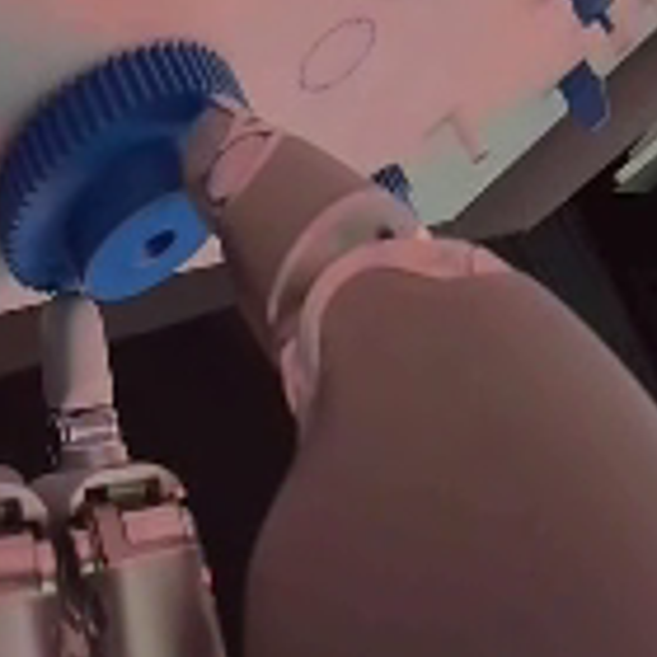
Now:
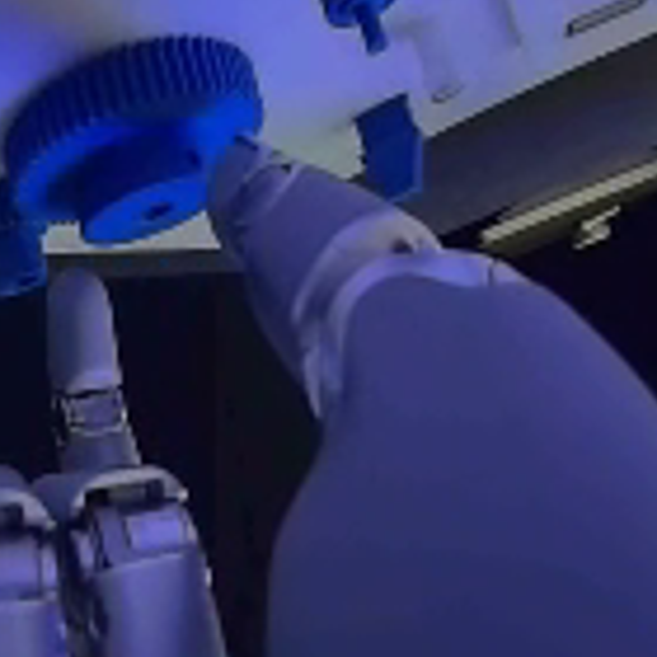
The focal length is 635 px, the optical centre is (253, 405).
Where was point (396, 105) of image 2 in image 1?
[582, 65]
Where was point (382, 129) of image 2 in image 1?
[580, 82]
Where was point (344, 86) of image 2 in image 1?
[559, 61]
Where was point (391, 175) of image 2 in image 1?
[592, 110]
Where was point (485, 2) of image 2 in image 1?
out of view
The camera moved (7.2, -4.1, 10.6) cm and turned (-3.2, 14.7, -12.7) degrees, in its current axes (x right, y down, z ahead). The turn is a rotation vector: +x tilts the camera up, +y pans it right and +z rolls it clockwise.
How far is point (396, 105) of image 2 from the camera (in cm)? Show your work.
In image 1: (582, 65)
Lens distortion: too large to triangulate
Estimated depth ~ 19.7 cm
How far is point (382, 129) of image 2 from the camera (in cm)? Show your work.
In image 1: (580, 82)
Lens distortion: too large to triangulate
Estimated depth ~ 20.0 cm
